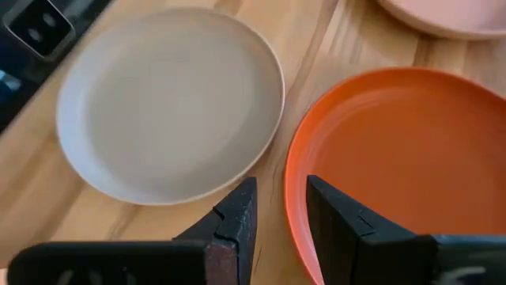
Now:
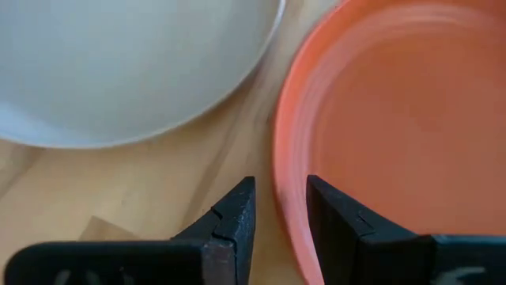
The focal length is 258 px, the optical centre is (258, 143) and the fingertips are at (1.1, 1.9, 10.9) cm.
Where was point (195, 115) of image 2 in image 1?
[236, 177]
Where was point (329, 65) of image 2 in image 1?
[321, 133]
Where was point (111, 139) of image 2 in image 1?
[175, 199]
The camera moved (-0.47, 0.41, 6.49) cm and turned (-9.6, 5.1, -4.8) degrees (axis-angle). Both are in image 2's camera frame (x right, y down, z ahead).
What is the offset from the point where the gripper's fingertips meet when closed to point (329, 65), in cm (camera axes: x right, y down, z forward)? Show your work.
In image 1: (321, 133)
Lens distortion: small
Without the rotation = (321, 133) rotated by (9.6, -5.1, 4.8) degrees = (300, 94)
Parallax in x = 300 − 329 = -29 px
Pixels from centre = 300 − 258 = 42 px
Depth = (focal length × move right − pixels from centre × move ahead) / parallax = (258 × (-0.47) − 42 × 6.49) / (-29) = (-121.26 − 272.58) / (-29) = -393.84 / (-29) = 13.6 cm
Right of the camera = (x − centre x) × depth / focal length = (329 − 258) × 13.6 / 258 = 3.7 cm
Down from the camera = (y − centre y) × depth / focal length = (65 − 143) × 13.6 / 258 = -4.1 cm
From the fingertips = (right, down, depth) − fingertips = (3.7, -4.1, 13.6) − (1.1, 1.9, 10.9) = (2.6, -6.0, 2.7) cm
Would closing now pinch that exact spot? no
